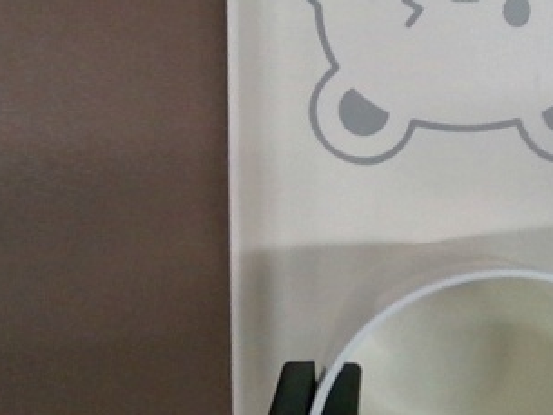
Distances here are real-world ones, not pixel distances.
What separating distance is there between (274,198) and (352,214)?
0.024 m

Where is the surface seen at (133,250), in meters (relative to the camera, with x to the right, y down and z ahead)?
(-0.044, 0.013, 0.227)

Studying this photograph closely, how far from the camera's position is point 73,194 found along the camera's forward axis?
227 mm

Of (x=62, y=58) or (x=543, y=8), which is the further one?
(x=62, y=58)

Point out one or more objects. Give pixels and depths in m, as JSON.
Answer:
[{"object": "printed bear", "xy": [465, 13], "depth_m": 0.203}]

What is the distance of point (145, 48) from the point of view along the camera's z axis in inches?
8.65

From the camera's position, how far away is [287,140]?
0.214 m

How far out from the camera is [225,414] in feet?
0.750

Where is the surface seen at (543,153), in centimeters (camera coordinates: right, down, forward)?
(8.1, -1.6, 20.5)

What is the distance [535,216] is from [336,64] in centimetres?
7.6

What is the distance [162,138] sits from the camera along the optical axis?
222 mm

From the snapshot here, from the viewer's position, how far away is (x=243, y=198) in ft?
0.704

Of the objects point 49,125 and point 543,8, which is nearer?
point 543,8

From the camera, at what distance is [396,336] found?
21.0cm

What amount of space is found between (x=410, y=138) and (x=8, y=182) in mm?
126

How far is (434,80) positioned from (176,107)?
7.9cm

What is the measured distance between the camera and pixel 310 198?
215 millimetres
